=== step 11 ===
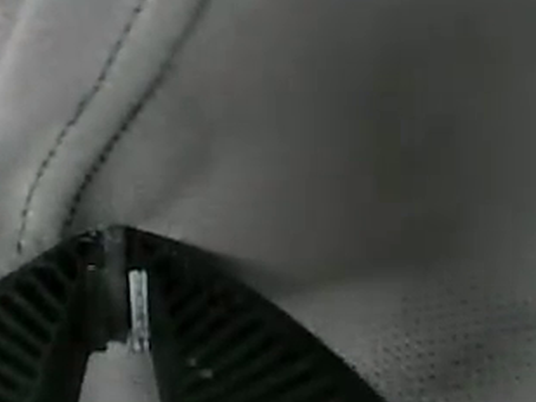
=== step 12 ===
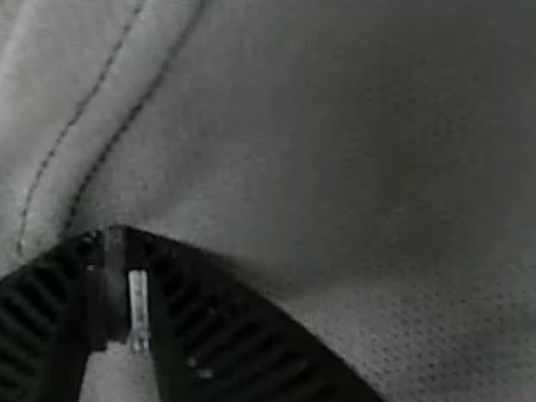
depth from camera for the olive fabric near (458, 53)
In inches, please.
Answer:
about 3.9 inches
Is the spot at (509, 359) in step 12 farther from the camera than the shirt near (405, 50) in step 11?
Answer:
yes
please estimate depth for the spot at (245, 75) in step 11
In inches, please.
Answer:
about 3.9 inches
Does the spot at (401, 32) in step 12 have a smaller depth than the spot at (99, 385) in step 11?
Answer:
yes
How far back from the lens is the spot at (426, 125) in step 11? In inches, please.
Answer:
about 4.1 inches
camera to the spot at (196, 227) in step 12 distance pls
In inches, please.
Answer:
about 4.4 inches
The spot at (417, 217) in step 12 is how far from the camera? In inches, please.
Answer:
about 4.4 inches
